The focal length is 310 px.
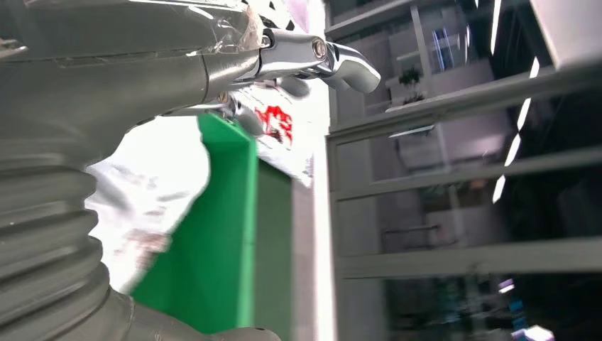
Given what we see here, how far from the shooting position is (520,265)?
2.079m
